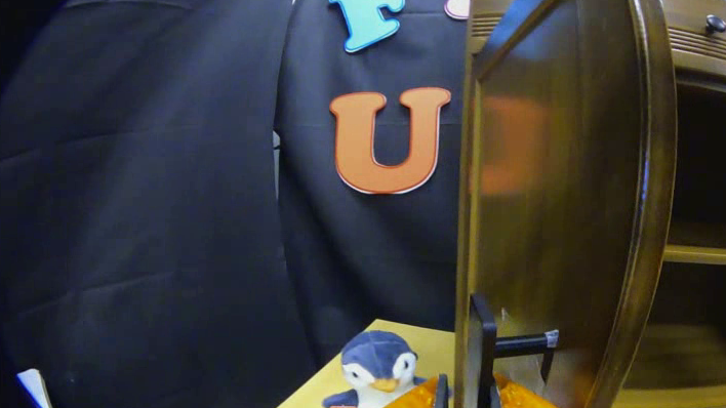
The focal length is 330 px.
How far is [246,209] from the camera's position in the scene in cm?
75.6

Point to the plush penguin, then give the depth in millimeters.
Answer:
(373, 364), 337 millimeters

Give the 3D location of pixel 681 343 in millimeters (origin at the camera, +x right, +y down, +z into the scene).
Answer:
(556, 294, 328)

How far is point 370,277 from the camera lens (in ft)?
2.757

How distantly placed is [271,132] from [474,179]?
24.59 inches

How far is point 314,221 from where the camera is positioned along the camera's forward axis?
0.876m

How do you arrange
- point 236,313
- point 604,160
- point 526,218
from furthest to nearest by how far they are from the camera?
point 236,313 > point 526,218 > point 604,160

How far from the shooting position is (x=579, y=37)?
0.107m

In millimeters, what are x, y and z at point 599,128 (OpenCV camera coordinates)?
(89, -37, 100)

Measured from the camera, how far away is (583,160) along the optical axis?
0.114 m

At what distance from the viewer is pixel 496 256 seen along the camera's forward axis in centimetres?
24.2

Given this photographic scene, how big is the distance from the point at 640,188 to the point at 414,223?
709 millimetres

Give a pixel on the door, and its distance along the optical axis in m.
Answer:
(564, 169), 0.133 m

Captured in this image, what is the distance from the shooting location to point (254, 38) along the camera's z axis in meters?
0.731

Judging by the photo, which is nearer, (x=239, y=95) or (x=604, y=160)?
(x=604, y=160)

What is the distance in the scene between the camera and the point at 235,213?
0.735 meters

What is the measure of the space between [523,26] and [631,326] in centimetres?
20.5

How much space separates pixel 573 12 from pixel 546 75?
0.047 metres

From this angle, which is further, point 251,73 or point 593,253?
point 251,73
